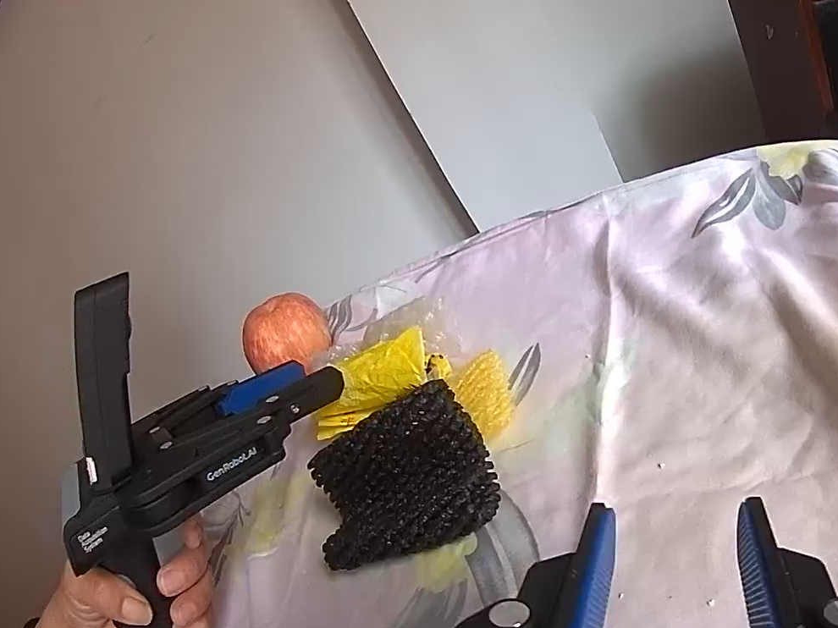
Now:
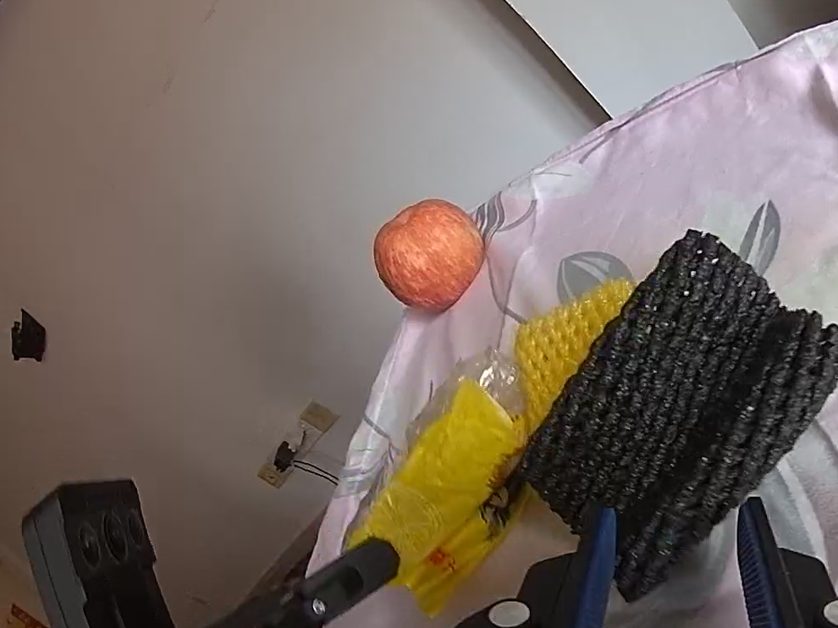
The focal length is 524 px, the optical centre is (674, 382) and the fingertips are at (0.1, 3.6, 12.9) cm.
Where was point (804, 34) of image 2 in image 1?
[602, 192]
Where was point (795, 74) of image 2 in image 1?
[588, 229]
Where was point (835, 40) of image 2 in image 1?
[626, 200]
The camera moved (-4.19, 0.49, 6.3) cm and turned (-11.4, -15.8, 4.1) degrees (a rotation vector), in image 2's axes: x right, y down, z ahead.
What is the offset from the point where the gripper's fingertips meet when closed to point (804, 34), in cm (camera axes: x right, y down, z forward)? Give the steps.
Match in image 1: (602, 192)
Lens distortion: too large to triangulate
Estimated depth: about 23.7 cm
Right of the camera: about 7.3 cm
Down from the camera: about -19.4 cm
Offset = (right, down, depth) - fingertips = (7.3, -19.4, 23.7) - (0.1, 3.6, 12.9) = (7.2, -23.0, 10.8) cm
Would closing now pinch that exact spot? no
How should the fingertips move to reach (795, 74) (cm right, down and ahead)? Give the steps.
Match in image 1: (588, 229)
Lens distortion: too large to triangulate
Estimated depth: about 23.8 cm
Right of the camera: about 6.4 cm
Down from the camera: about -16.4 cm
Offset = (right, down, depth) - fingertips = (6.4, -16.4, 23.8) - (0.1, 3.6, 12.9) = (6.3, -20.0, 10.9) cm
Would closing now pinch that exact spot? no
